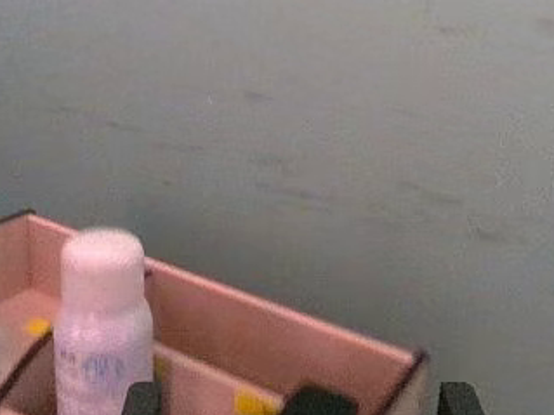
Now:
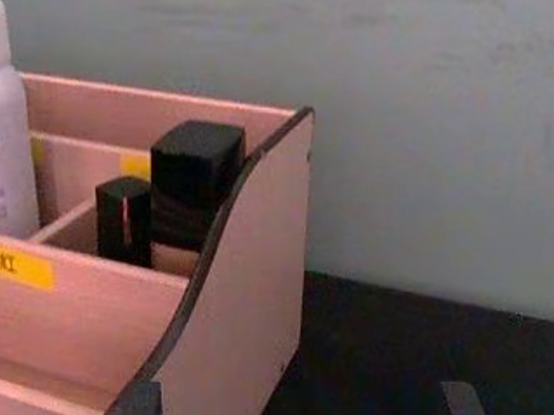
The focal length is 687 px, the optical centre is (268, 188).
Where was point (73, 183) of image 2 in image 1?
[188, 401]
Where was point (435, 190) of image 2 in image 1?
[549, 411]
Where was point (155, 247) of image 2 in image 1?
out of view
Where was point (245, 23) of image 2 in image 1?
[368, 219]
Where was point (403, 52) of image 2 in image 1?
[528, 275]
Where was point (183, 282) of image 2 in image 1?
out of view
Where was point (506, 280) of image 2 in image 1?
out of view
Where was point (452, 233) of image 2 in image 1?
out of view
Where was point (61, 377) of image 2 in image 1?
out of view
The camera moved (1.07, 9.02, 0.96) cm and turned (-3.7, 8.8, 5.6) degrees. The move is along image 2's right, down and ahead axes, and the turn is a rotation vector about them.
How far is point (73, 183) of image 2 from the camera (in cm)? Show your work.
Same point in image 1: (188, 401)
Lens distortion: small
Without the rotation = (188, 401) rotated by (3.7, -8.8, -5.6) degrees = (100, 370)
Parallax in y = 370 - 183 = 187 px
Pixels from centre = 370 - 188 = 182 px
Depth = (focal length · move down - pixels from centre · move ahead) / parallax = (687 · 9.02 - 182 · 0.96) / 187 = (6196.74 - 174.72) / 187 = 6022.02 / 187 = 32.2 cm
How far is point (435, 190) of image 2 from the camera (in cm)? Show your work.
Same point in image 1: (549, 411)
Lens distortion: small
Without the rotation = (549, 411) rotated by (3.7, -8.8, -5.6) degrees = (445, 332)
Parallax in y = 332 - 190 = 142 px
Pixels from centre = 332 - 188 = 144 px
Depth = (focal length · move down - pixels from centre · move ahead) / parallax = (687 · 9.02 - 144 · 0.96) / 142 = (6196.74 - 138.24) / 142 = 6058.5 / 142 = 42.7 cm
